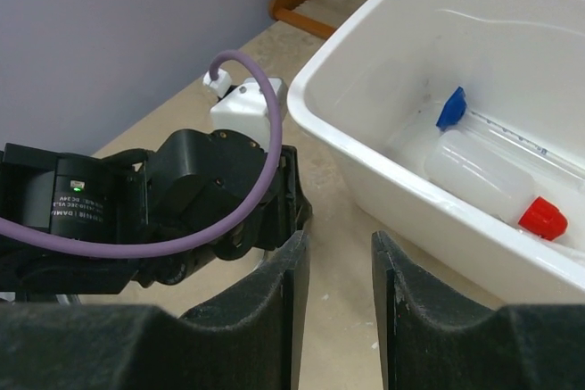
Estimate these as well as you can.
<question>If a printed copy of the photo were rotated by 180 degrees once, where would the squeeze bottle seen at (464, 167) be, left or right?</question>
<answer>left</answer>
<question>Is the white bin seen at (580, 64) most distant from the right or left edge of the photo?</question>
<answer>left</answer>
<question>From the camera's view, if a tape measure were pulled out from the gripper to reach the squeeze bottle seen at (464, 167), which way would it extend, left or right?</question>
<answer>right</answer>
